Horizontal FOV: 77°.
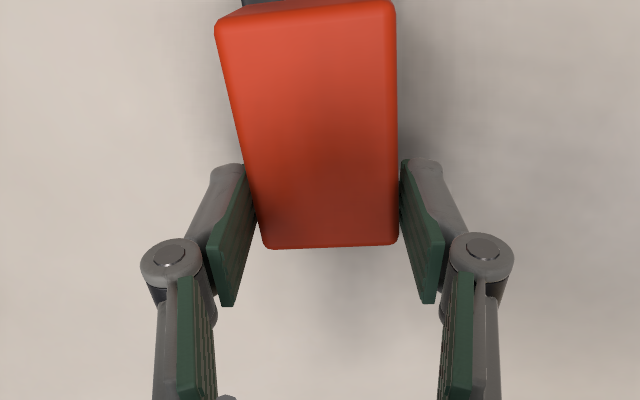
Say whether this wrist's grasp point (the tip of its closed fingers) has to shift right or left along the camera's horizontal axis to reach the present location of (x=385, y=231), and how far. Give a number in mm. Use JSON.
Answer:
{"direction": "right", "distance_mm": 20}

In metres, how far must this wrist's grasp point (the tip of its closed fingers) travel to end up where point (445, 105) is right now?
0.070

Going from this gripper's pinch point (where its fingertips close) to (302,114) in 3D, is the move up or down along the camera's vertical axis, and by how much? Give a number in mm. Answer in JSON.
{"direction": "up", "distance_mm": 29}

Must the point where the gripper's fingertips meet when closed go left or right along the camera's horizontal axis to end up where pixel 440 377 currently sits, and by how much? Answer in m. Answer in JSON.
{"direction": "right", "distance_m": 0.025}

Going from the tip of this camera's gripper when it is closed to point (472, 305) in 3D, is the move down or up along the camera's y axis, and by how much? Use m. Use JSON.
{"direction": "down", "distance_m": 0.019}

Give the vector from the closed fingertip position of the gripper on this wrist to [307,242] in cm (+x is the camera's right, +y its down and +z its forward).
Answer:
(-0.7, 1.2, 0.7)

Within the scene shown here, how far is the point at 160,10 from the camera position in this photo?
0.153m

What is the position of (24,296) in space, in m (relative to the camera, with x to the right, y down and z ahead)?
(-0.179, 0.059, 0.245)

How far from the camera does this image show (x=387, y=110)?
0.116m

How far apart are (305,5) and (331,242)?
76 mm

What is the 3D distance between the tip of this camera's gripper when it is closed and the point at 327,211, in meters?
0.001

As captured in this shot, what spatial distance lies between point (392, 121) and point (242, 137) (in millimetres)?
46

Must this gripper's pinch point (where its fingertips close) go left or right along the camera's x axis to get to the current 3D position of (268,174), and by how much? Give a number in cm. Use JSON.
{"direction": "left", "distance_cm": 1.9}

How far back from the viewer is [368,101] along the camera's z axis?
115mm

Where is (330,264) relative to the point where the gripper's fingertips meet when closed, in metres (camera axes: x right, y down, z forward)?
(0.003, 0.030, 0.076)

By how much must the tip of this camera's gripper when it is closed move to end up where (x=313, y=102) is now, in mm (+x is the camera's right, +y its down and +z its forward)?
(-4, -32, -20)

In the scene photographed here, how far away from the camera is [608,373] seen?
24.0 centimetres

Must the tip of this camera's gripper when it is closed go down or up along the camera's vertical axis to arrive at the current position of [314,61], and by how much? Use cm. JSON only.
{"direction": "up", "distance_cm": 4.1}

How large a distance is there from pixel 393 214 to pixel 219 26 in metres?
0.078

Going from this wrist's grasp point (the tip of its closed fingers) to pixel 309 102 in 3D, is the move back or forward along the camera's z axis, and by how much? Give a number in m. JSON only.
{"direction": "back", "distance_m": 0.020}
